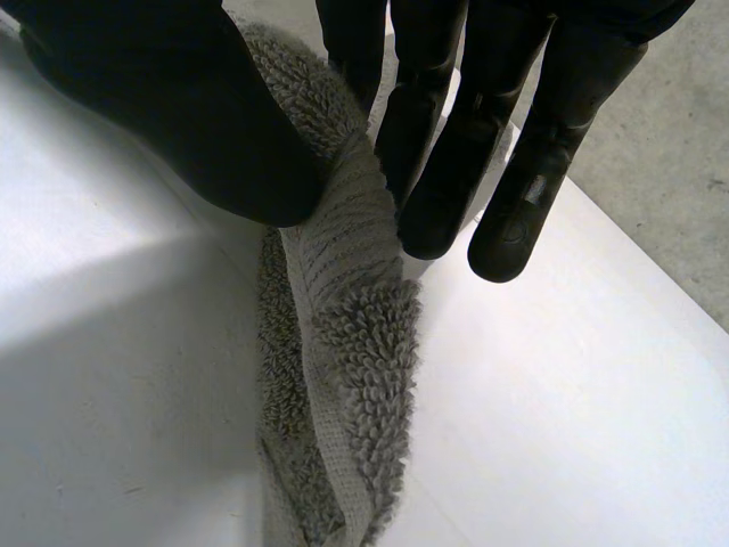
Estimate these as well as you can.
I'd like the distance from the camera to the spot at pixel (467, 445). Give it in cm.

28.8 centimeters.

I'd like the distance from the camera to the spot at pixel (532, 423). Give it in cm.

32.4 centimeters.

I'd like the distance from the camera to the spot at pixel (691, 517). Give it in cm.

34.9 centimeters.

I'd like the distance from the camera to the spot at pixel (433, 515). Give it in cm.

25.1 centimeters.

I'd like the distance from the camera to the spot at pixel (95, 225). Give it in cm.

23.4 centimeters.

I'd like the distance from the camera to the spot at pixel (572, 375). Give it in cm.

37.3 centimeters.

